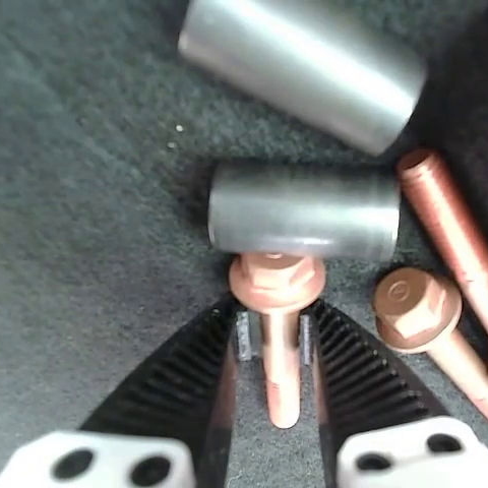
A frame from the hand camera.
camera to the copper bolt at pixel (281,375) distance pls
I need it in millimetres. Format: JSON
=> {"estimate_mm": 128}
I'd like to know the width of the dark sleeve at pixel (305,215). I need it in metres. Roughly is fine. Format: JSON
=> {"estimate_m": 0.02}
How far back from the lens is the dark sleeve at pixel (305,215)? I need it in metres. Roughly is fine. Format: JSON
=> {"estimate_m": 0.09}
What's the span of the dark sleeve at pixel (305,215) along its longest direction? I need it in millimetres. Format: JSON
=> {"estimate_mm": 39}
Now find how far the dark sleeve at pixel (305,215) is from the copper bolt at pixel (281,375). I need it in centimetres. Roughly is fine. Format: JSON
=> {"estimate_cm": 6}
